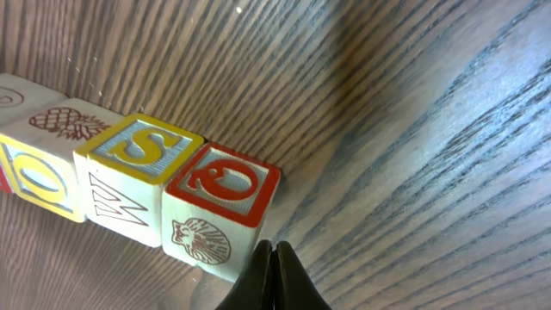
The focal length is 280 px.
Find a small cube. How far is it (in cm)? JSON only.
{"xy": [219, 193], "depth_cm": 8.6}
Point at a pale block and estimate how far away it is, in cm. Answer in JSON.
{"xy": [40, 139], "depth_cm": 9.0}
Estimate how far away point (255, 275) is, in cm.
6.8
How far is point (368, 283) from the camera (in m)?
0.121
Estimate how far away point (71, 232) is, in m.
0.170
